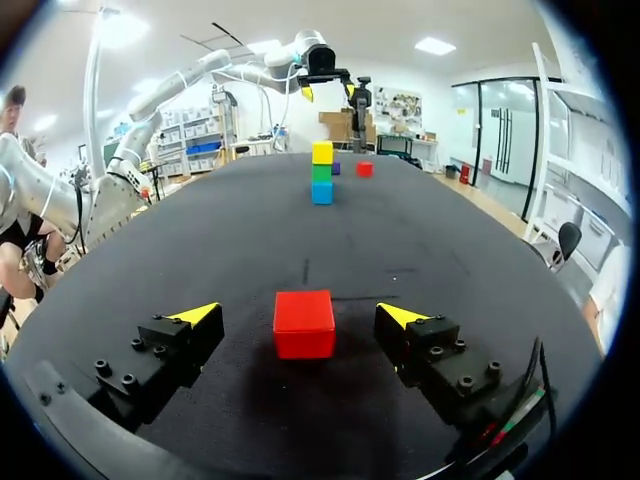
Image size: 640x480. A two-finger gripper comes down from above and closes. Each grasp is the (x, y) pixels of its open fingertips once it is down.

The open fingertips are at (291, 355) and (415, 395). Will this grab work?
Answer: No

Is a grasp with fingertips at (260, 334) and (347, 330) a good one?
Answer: Yes

